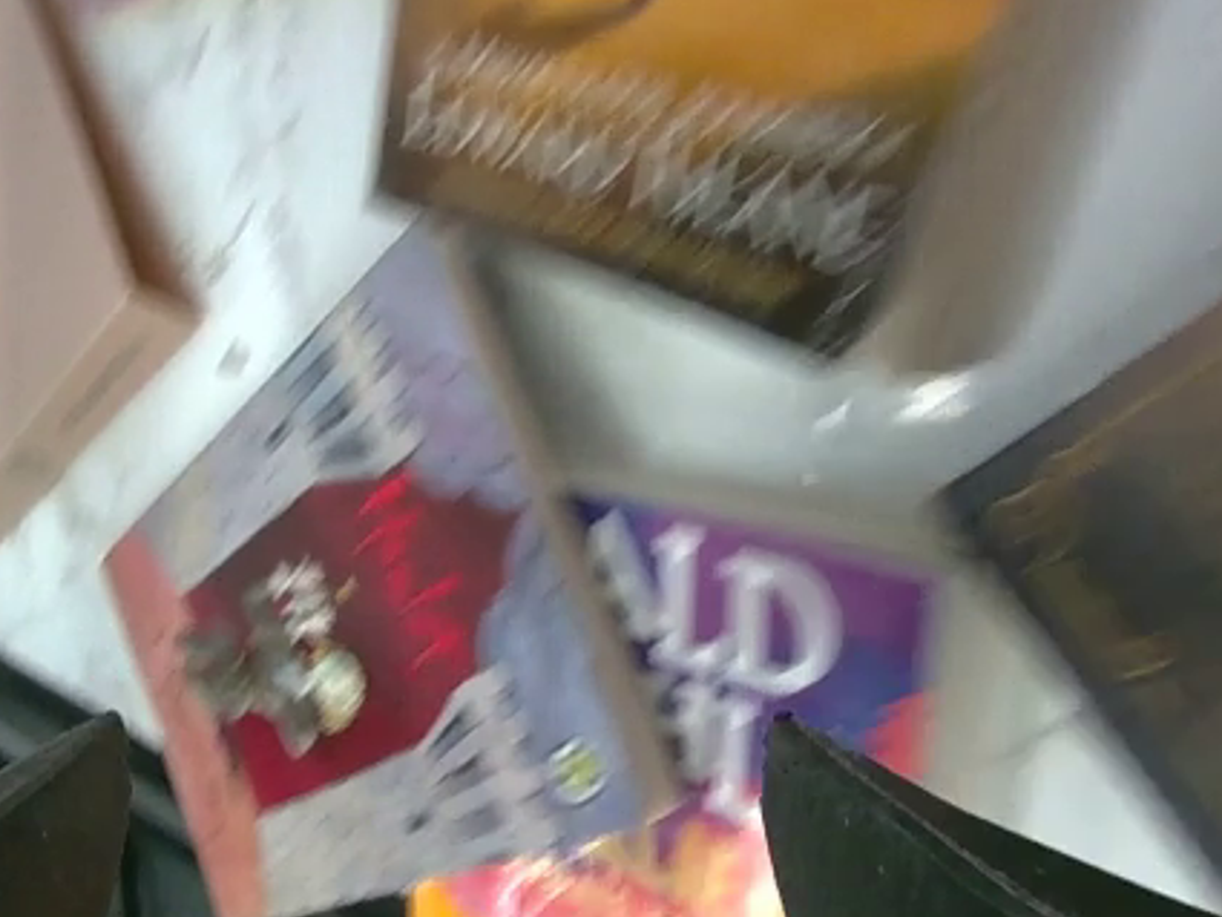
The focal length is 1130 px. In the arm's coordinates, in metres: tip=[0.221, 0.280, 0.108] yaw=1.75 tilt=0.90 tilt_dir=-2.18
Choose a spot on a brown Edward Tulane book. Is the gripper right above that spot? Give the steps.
Brown Edward Tulane book: pixel (1183, 524)
Spot straight below the gripper: (716, 623)
Offset right in the picture ≈ 0.068 m
Offset up in the picture ≈ 0.027 m
Picture right, in the arm's axes = (cos(yaw), sin(yaw)) = (cos(1.75), sin(1.75)) = (-0.178, 0.984)
Picture up, in the arm's axes = (-sin(yaw), cos(yaw)) = (-0.984, -0.178)
Move = offset right × picture right + offset up × picture up = 0.068 × (-0.178, 0.984) + 0.027 × (-0.984, -0.178) = (-0.039, 0.062) m
New position = tip + move = (0.221, 0.280) + (-0.039, 0.062) = (0.182, 0.342) m
Length of the move = √((-0.039)² + 0.062²) = 0.073 m
Lined up (within 0.02 m)? 0.073 ≥ 0.02, so no
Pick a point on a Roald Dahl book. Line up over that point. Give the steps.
Roald Dahl book: pixel (395, 697)
Spot straight below the gripper: (716, 623)
Offset right in the picture ≈ -0.084 m
Offset up in the picture ≈ -0.036 m
Picture right, in the arm's axes = (cos(yaw), sin(yaw)) = (cos(1.75), sin(1.75)) = (-0.178, 0.984)
Picture up, in the arm's axes = (-sin(yaw), cos(yaw)) = (-0.984, -0.178)
Move = offset right × picture right + offset up × picture up = -0.084 × (-0.178, 0.984) + (-0.036) × (-0.984, -0.178) = (0.050, -0.076) m
New position = tip + move = (0.221, 0.280) + (0.050, -0.076) = (0.271, 0.204) m
Length of the move = √(0.050² + (-0.076)²) = 0.091 m
Lined up before the move (within 0.02 m)? 0.091 ≥ 0.02, so no
